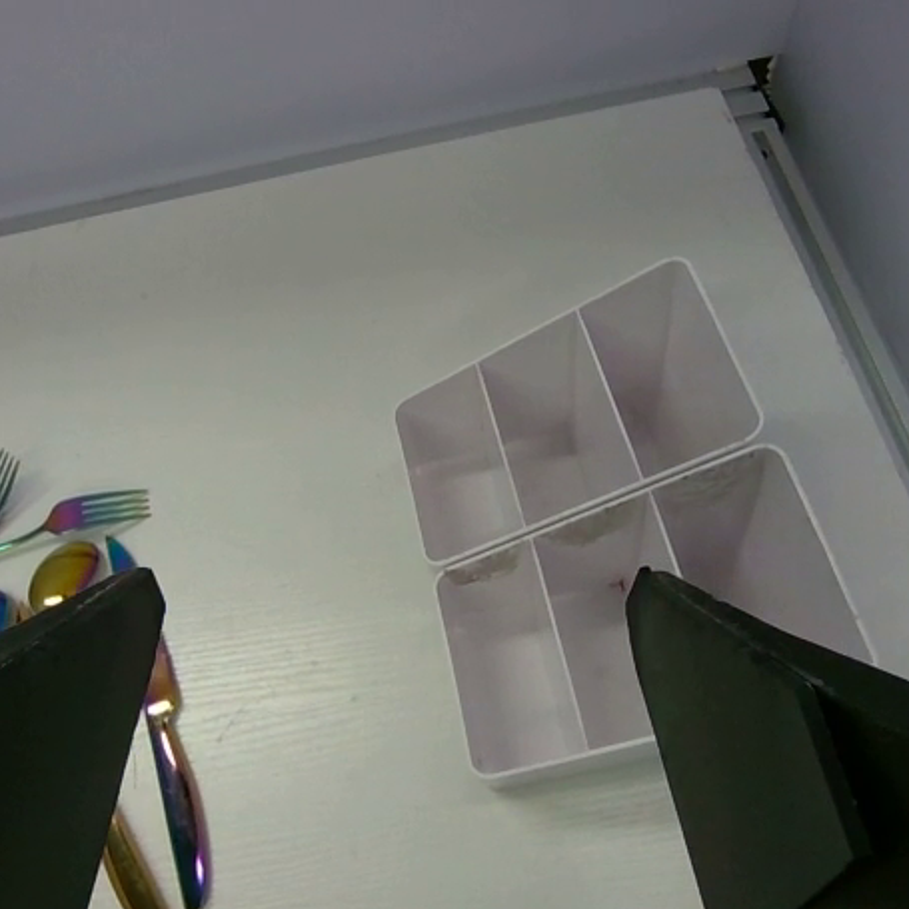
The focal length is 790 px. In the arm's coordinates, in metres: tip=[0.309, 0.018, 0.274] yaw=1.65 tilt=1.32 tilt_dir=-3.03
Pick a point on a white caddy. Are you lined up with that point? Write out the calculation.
White caddy: pixel (596, 512)
Spot straight below the gripper: (468, 746)
Gap right in the image ≈ 0.060 m
Gap up in the image ≈ 0.088 m
Image right, in the arm's axes = (cos(yaw), sin(yaw)) = (cos(1.65), sin(1.65)) = (-0.079, 0.997)
Image up, in the arm's axes = (-sin(yaw), cos(yaw)) = (-0.997, -0.079)
Move = gap right × image right + gap up × image up = 0.060 × (-0.079, 0.997) + 0.088 × (-0.997, -0.079) = (-0.092, 0.053) m
Goal = tip + move = (0.309, 0.018) + (-0.092, 0.053) = (0.217, 0.071) m
Distance to move = √((-0.092)² + 0.053²) = 0.106 m
Lined up (within 0.02 m)? 0.106 ≥ 0.02, so no
